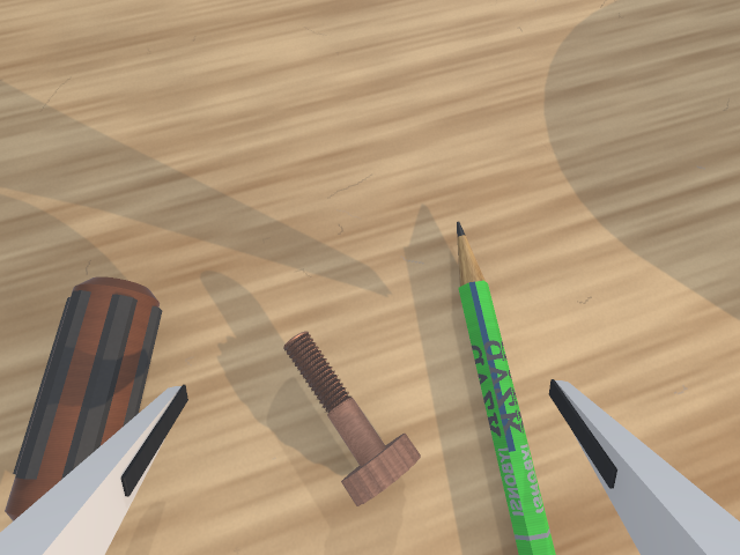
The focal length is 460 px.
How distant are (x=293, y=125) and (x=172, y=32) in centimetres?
6.0

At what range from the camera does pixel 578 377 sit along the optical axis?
0.130m

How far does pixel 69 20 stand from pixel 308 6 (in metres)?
0.087

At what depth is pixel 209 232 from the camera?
0.141 metres

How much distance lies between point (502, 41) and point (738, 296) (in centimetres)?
11.7

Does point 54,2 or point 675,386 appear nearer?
point 675,386

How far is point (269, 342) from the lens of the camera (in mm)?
130

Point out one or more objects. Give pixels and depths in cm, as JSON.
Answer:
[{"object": "screwdriver", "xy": [87, 383], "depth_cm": 10.5}, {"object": "pencil", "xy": [502, 408], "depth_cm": 11.8}, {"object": "bolt", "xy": [352, 426], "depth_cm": 11.1}]

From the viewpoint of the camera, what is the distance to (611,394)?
0.423ft

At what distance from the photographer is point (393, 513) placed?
0.383 ft

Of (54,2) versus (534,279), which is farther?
(54,2)

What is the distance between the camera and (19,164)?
147 millimetres

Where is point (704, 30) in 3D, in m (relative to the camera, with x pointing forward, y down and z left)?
(0.177, -0.095, -0.129)

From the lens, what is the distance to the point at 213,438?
121mm

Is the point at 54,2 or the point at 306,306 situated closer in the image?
the point at 306,306

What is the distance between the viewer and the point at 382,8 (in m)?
0.175

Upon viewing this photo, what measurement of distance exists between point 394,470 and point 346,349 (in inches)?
1.48

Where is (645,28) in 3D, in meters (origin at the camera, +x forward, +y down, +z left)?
(0.176, -0.095, -0.106)
